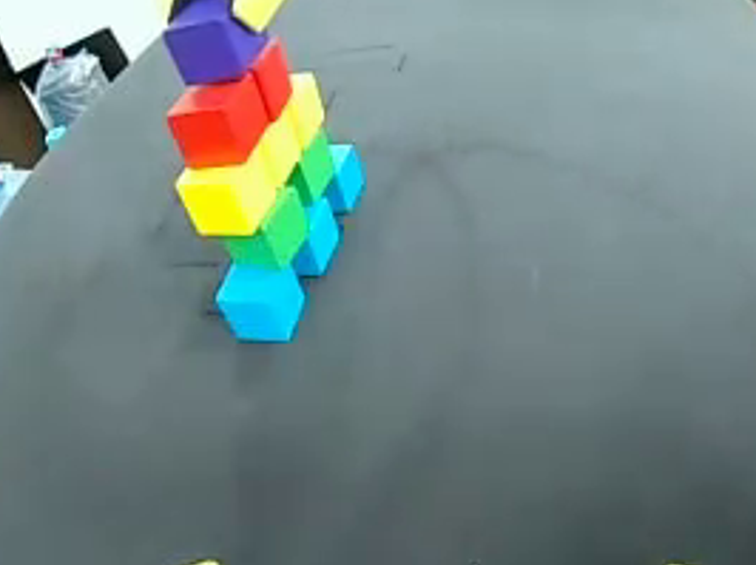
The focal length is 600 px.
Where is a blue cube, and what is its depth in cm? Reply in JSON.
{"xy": [257, 299], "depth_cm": 27.0}
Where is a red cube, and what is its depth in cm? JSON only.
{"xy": [220, 117], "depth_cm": 21.7}
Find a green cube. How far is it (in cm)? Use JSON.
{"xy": [277, 242], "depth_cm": 26.8}
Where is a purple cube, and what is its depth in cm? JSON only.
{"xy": [214, 46], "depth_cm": 20.6}
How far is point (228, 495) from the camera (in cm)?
24.7
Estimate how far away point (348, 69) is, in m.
0.457
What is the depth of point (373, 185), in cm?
35.7
